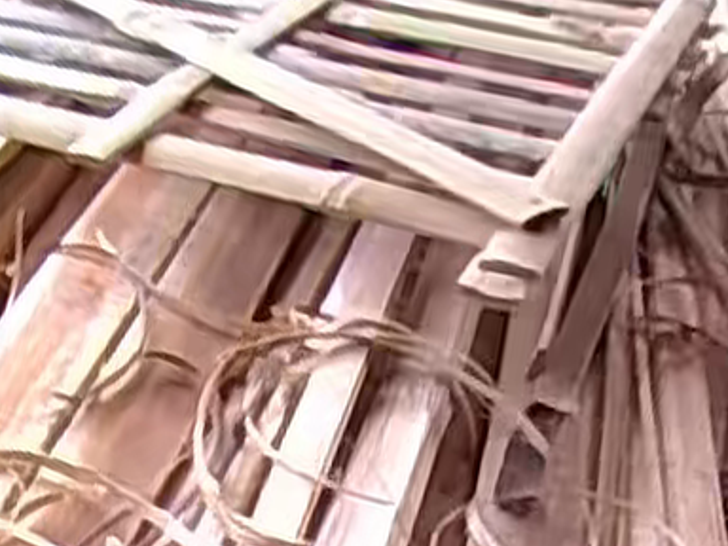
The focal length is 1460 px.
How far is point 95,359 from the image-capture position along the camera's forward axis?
2.046 ft

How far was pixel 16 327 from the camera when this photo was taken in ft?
2.142

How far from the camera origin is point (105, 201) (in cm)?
72.9

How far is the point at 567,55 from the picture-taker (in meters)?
0.872

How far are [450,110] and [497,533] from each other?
26.0 centimetres

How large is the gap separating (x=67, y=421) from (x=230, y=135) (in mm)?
209

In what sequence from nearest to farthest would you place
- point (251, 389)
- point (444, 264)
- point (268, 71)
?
point (251, 389) → point (444, 264) → point (268, 71)

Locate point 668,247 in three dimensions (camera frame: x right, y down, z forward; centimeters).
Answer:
(16.1, -1.4, 80.0)

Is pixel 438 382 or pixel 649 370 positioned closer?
pixel 438 382

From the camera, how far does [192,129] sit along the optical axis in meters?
0.746

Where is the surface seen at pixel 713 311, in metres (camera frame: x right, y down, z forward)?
(0.177, 0.020, 0.769)

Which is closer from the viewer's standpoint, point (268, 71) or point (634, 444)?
point (634, 444)

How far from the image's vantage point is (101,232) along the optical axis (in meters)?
0.704

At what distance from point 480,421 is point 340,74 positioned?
0.244m

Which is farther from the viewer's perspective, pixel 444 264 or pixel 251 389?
pixel 444 264

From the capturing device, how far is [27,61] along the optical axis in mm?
823

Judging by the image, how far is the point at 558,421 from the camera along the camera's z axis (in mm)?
638

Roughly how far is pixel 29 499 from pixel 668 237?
1.332 feet

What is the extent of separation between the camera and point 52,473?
0.570 meters

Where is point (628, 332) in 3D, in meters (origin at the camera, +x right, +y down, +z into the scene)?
(0.128, 0.029, 0.732)

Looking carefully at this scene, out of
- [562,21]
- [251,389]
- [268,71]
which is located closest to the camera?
[251,389]

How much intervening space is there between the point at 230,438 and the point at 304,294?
0.108 meters

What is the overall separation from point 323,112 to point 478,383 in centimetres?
19.8
